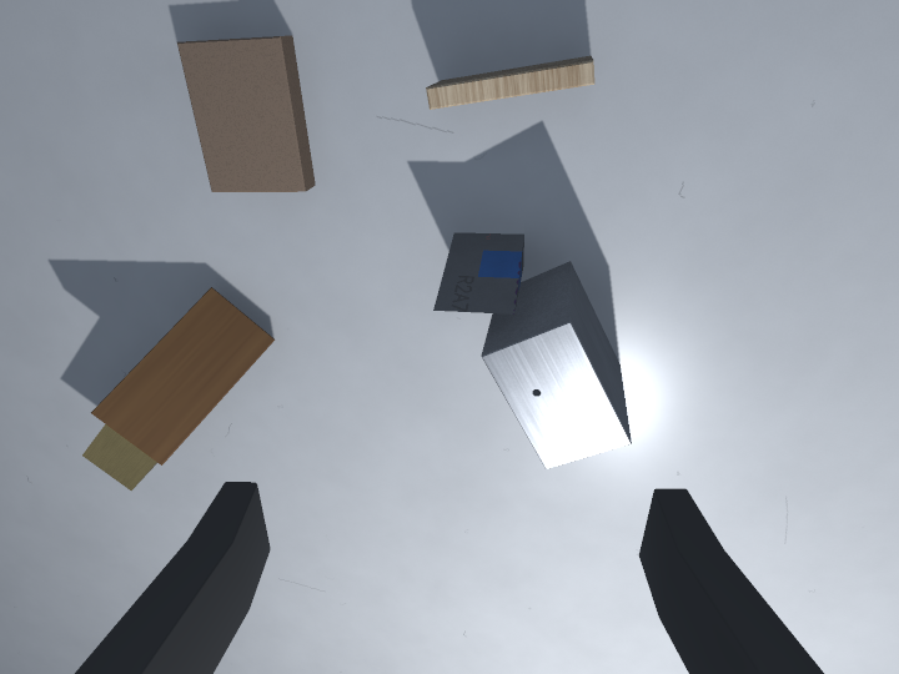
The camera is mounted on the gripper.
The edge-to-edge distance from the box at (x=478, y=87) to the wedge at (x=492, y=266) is 2.8 in.
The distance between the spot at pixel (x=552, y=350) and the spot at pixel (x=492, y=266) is 2.5 in.
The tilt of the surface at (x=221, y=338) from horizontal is 42°.
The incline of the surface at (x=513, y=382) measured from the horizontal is 0°.
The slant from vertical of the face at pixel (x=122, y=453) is 90°.
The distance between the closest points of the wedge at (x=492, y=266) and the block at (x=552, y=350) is 0.3 in.
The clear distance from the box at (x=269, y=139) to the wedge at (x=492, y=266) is 3.3 in.
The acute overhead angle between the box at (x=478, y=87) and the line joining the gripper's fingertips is 10°.
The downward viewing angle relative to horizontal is 61°.
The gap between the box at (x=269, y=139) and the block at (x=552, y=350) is 4.8 in.
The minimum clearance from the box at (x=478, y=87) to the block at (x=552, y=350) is 3.7 in.
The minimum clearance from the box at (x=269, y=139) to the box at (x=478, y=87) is 3.0 in.
